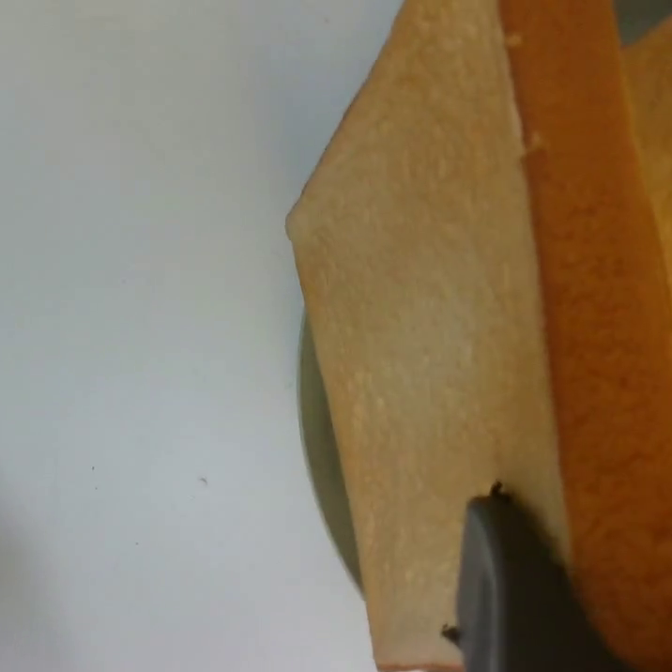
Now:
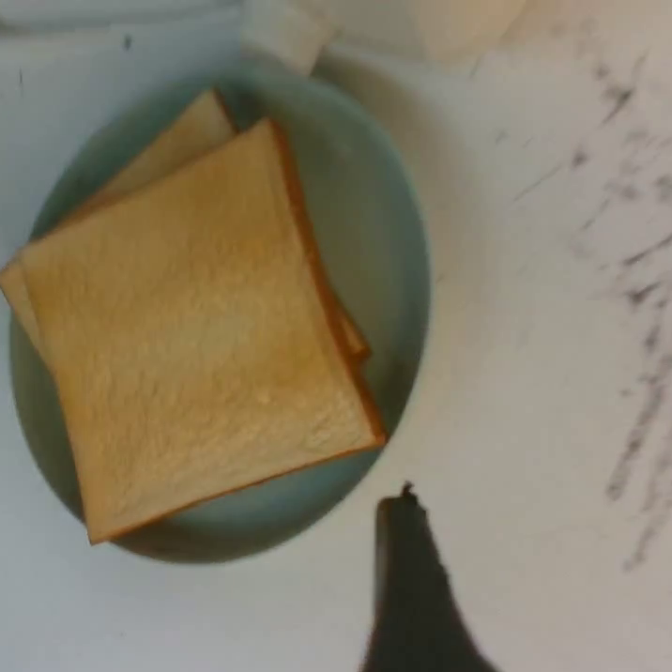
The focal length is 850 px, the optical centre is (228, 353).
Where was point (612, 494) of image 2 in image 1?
out of view
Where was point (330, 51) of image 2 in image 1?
out of view
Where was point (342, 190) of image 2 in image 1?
out of view
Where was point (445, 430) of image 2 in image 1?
out of view
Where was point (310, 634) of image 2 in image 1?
out of view
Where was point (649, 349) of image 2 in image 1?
out of view
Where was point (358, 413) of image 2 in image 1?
out of view
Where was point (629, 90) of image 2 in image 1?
out of view
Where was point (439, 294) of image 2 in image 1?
out of view
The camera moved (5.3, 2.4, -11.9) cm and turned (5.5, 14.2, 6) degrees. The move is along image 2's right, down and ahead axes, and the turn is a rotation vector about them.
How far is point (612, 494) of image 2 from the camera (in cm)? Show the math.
Match in image 1: out of view, so can't triangulate
Depth ~ 27.2 cm
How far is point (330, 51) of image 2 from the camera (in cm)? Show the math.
Match in image 1: out of view, so can't triangulate
Depth ~ 33.7 cm
